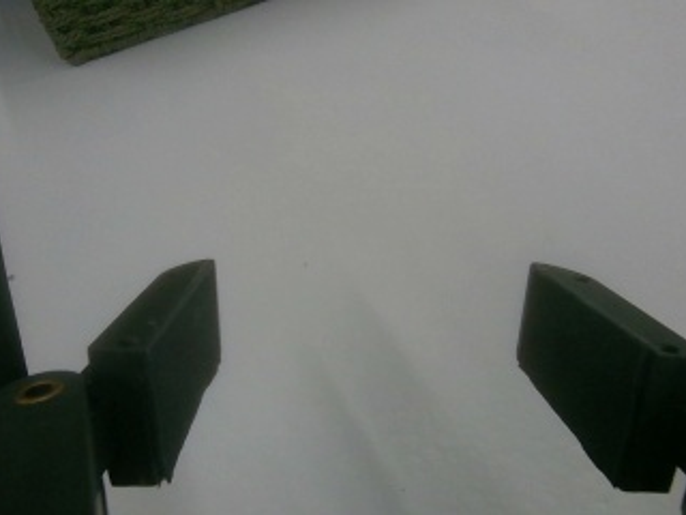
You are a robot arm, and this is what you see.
Operator: How much is the distance from point (483, 164) to point (541, 357), in centimeters?
Robot: 18.7cm.
Operator: How much is the distance from point (187, 460) to point (676, 144), in centimeters?
Robot: 30.3cm.
Operator: How much is the distance from point (620, 63) to point (431, 136), in centimeters?
Robot: 15.1cm.
Operator: Which would the camera see as farther away: point (187, 460) or point (483, 164)?
Robot: Point (483, 164).
Operator: How far away from the viewer does point (620, 63) sit, in centimeters?
Robot: 31.6cm.
